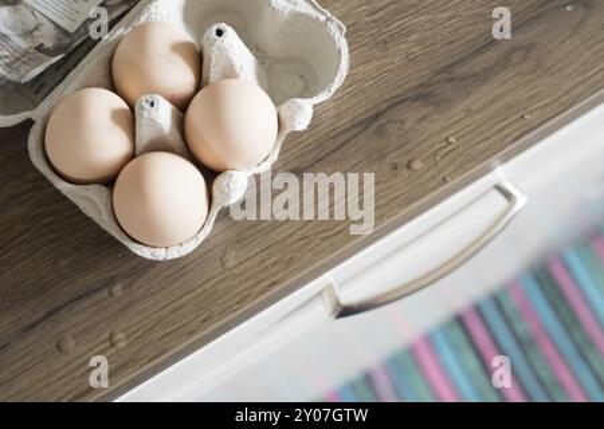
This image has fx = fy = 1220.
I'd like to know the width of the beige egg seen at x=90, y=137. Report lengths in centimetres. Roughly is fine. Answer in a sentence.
The width of the beige egg seen at x=90, y=137 is 4 cm.
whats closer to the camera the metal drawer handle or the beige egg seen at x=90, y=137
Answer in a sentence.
Looking at the metal drawer handle and the beige egg seen at x=90, y=137, what sits nearer the lens is the beige egg.
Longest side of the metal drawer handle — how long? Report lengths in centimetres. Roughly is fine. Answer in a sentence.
Measured end to end, the metal drawer handle is approximately 12 cm.
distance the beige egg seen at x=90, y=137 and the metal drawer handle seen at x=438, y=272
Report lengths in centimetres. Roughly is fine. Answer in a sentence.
The estimated distance from the metal drawer handle seen at x=438, y=272 to the beige egg seen at x=90, y=137 is 21 cm.
